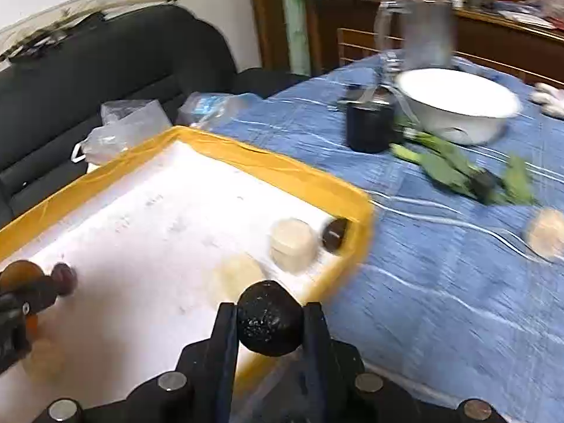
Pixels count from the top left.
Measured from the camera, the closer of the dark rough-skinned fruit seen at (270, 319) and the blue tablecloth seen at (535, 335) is the dark rough-skinned fruit.
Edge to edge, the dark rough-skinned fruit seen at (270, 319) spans 2.1 cm.
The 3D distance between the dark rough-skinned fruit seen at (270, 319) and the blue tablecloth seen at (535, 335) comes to 19.8 cm.
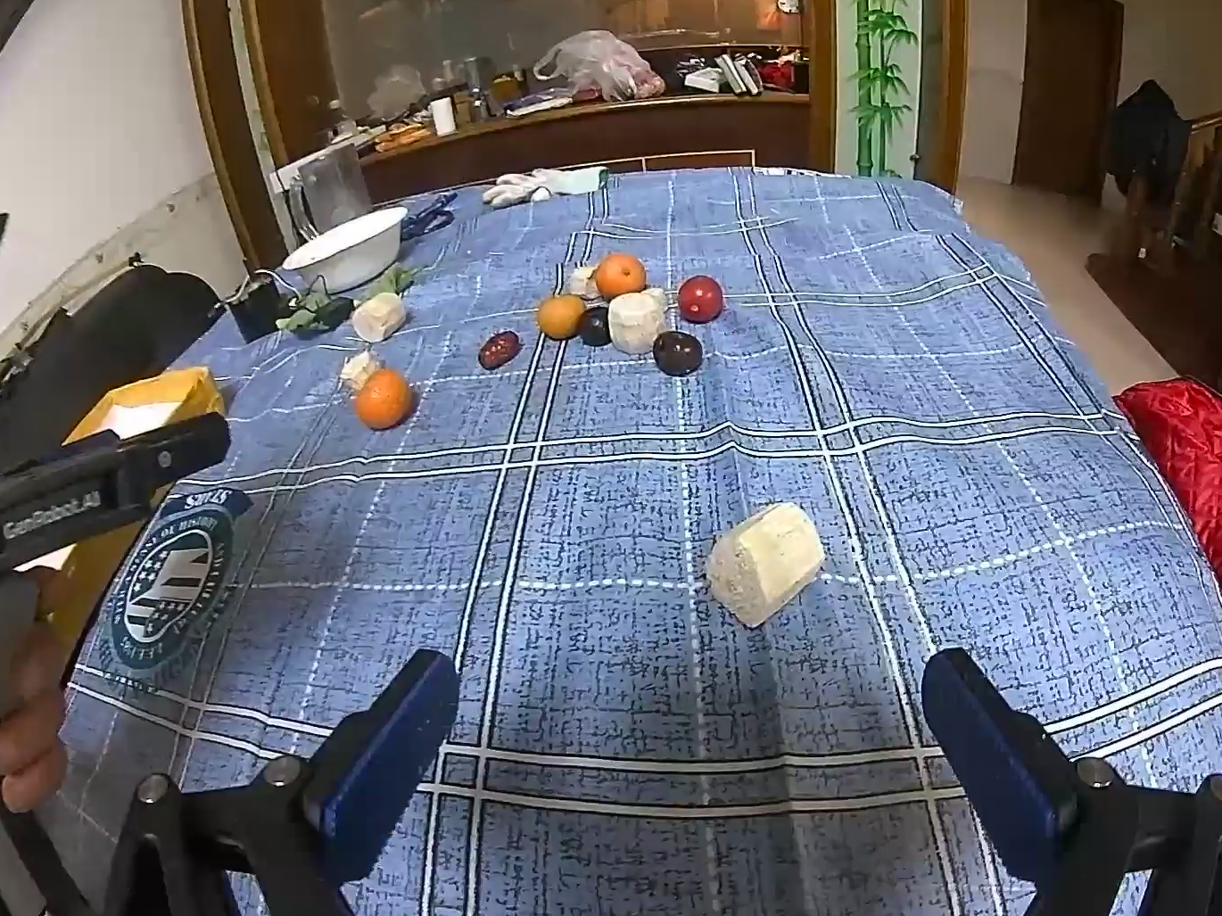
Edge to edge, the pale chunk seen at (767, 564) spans 4.3 cm.
